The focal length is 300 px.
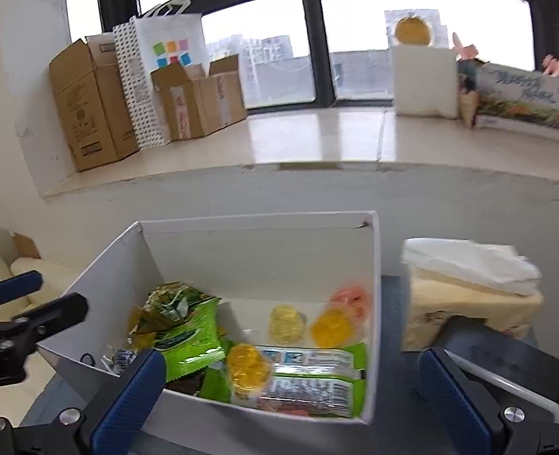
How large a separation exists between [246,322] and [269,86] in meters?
0.832

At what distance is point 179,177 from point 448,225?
1.390 feet

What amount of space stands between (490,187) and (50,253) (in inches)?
47.28

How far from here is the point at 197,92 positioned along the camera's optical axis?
0.691 metres

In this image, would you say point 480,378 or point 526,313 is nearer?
point 480,378

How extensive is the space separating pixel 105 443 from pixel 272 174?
1.307 ft

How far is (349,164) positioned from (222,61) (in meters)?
0.676

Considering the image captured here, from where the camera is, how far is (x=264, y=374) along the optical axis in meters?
0.242

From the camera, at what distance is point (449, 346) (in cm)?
18.7

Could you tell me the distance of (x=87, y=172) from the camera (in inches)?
29.64

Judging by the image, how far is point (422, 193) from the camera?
0.369 metres

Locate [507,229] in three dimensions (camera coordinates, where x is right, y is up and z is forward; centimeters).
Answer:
(31.8, 0.7, 33.8)

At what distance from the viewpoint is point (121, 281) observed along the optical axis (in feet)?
1.060

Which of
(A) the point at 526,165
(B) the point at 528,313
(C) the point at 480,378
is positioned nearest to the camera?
(C) the point at 480,378

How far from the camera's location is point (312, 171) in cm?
41.0

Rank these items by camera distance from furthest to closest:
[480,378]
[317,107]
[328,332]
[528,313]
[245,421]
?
1. [317,107]
2. [328,332]
3. [528,313]
4. [480,378]
5. [245,421]

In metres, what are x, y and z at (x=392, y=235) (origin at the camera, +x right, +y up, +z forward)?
(0.160, -0.009, 0.410)

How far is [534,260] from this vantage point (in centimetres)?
33.6

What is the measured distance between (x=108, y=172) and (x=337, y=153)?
0.556 meters

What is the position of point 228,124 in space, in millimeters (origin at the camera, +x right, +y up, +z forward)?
(-143, 291, 814)

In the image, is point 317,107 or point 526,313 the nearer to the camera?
point 526,313

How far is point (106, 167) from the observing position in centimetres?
72.8

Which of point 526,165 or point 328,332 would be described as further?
point 526,165
